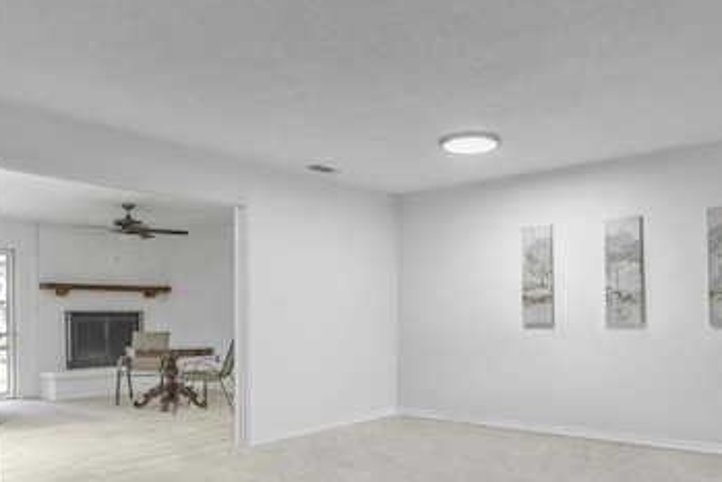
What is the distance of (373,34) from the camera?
304cm

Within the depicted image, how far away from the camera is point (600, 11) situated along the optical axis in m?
2.72

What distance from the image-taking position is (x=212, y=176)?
5.25 meters

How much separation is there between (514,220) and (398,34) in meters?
3.24

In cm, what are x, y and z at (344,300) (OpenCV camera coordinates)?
(-15, 64, 624)

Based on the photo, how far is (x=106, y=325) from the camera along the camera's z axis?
31.3 feet

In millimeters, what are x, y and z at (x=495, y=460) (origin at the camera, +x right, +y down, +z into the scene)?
(1033, 1679, 4388)

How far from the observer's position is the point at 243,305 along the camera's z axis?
5.33 m

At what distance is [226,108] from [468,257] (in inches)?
119

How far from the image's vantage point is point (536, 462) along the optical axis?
14.1ft

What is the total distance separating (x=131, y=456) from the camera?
16.1ft

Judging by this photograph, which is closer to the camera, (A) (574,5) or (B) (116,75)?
(A) (574,5)

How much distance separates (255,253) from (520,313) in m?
2.53

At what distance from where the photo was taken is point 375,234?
6.65 metres

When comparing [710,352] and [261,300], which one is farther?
[261,300]

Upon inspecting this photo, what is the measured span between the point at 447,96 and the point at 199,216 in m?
5.62

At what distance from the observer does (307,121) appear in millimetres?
4331

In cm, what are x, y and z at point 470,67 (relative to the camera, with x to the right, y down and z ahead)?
(61, -92, 337)

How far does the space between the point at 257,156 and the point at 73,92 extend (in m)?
1.67

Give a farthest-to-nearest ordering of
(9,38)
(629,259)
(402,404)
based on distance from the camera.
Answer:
(402,404), (629,259), (9,38)

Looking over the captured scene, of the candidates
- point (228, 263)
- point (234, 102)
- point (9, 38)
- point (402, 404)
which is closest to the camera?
point (9, 38)

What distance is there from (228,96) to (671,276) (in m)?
3.64

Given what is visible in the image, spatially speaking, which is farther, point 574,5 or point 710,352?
point 710,352
